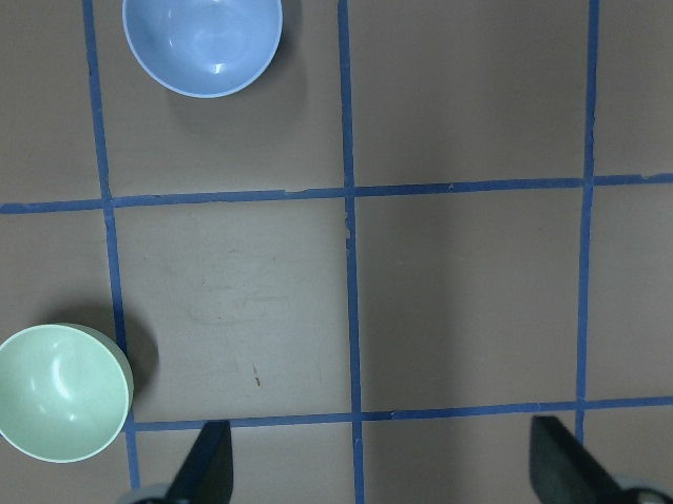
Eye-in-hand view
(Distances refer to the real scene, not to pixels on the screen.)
- Compute the norm of the vector from the point at (279, 52) to the point at (194, 462).
- 427mm.
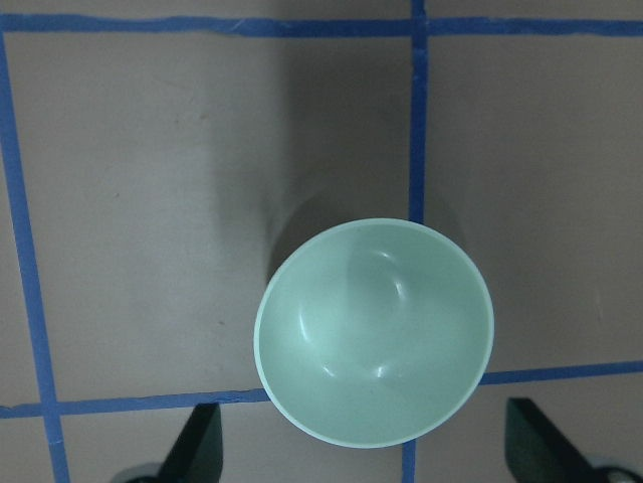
- Compute the norm of the vector from the point at (138, 236) to the point at (203, 204).
- 44mm.
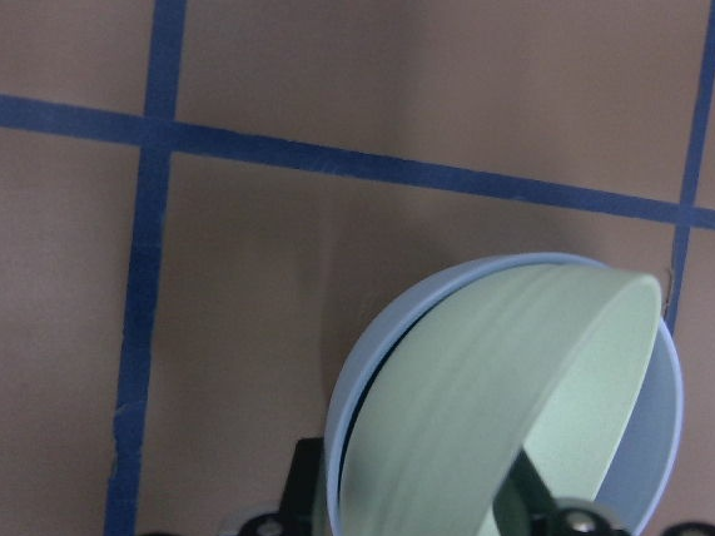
- Compute the norm of the vector from the point at (339, 13) to the point at (35, 269).
- 136mm.
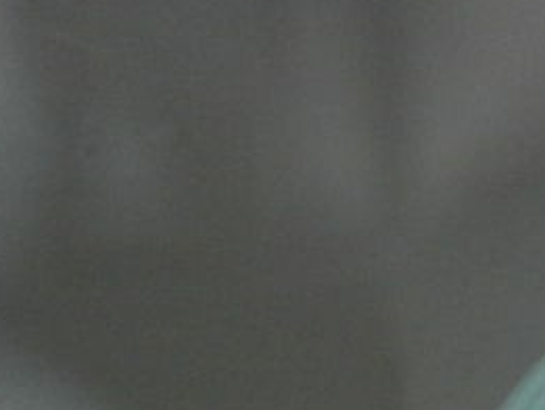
- Compute the norm of the vector from the point at (510, 176) to the point at (264, 90).
- 59mm.
